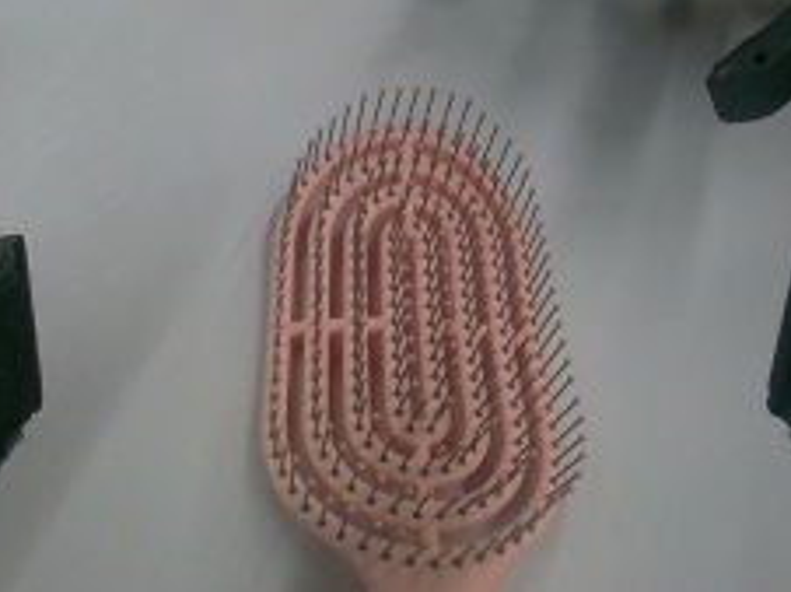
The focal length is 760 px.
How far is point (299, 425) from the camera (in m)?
0.18
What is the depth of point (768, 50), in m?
0.18
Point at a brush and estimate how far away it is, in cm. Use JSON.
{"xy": [418, 359], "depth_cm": 18.7}
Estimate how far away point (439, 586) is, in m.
0.15
